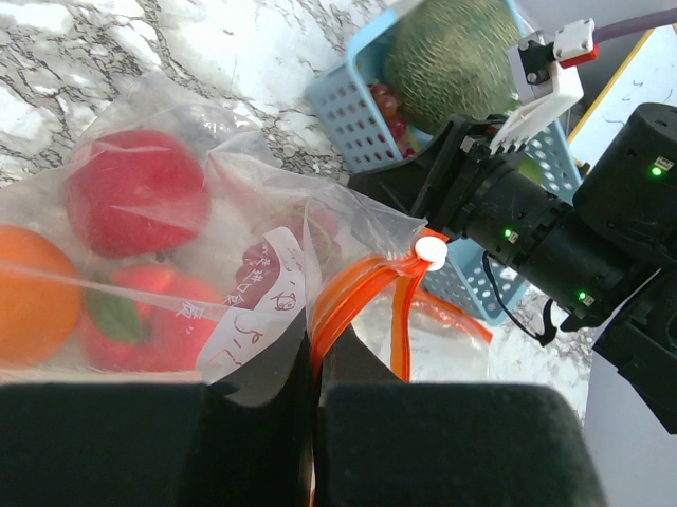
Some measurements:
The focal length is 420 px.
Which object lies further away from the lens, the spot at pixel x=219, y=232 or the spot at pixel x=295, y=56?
The spot at pixel x=295, y=56
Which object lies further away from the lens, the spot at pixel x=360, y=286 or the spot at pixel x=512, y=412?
The spot at pixel x=360, y=286
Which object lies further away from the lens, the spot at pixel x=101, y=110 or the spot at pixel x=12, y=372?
The spot at pixel x=101, y=110
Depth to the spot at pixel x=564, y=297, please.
About 25.3 centimeters
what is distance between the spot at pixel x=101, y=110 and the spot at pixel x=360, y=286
About 25.4 centimeters
